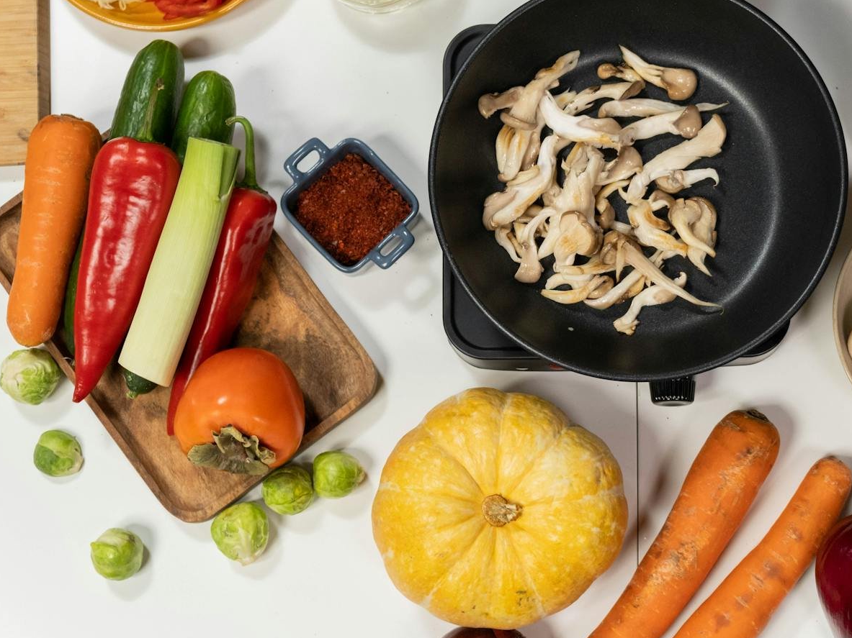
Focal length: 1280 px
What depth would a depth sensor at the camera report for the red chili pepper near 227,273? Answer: around 84.8 cm
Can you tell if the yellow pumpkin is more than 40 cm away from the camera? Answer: yes
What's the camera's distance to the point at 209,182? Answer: around 83.3 cm
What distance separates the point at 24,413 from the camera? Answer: around 90.4 cm
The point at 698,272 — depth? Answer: around 86.3 cm
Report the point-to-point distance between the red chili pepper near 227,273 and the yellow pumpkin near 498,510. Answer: around 23.9 cm
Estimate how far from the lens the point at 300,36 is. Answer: around 91.5 cm
